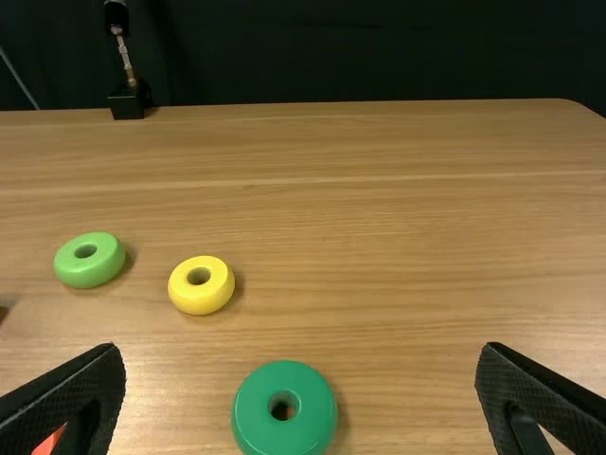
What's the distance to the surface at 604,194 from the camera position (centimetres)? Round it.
roughly 39 cm
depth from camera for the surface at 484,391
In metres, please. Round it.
roughly 0.09 m
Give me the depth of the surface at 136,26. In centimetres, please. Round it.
roughly 61 cm
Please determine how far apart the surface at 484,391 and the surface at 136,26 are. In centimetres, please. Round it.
roughly 72 cm
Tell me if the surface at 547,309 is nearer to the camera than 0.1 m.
no
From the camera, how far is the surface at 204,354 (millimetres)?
roughly 247 mm
